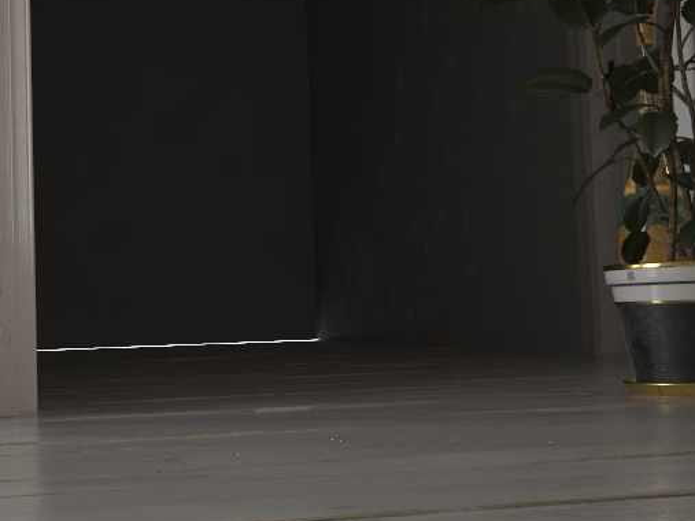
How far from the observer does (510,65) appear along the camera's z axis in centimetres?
558

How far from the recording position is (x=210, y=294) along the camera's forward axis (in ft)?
29.6

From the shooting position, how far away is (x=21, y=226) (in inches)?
112

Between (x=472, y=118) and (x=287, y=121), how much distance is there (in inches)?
133

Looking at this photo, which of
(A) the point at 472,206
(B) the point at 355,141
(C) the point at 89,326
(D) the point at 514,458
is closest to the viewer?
(D) the point at 514,458

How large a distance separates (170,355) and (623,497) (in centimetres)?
530

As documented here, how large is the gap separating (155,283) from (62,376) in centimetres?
444

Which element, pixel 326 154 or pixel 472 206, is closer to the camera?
pixel 472 206

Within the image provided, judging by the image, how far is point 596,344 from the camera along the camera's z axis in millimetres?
4948

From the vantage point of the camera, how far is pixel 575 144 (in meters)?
5.00

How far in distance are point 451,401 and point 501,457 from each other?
106 cm

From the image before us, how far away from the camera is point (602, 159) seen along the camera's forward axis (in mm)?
4949

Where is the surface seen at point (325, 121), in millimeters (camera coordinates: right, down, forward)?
(-161, -1013, 8799)

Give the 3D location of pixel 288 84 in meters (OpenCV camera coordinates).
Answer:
(-0.45, -1.35, 9.26)

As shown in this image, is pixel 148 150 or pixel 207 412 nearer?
pixel 207 412

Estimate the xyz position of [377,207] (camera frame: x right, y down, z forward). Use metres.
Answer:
(0.19, -0.33, 7.62)

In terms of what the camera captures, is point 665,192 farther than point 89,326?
No

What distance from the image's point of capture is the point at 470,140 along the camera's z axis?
6077mm

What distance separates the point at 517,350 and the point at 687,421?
347 cm

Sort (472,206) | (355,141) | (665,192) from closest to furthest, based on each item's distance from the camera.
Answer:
(665,192) < (472,206) < (355,141)

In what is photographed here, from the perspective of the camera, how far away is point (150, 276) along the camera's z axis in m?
8.90

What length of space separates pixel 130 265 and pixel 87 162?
824mm

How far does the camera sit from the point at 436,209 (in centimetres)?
659
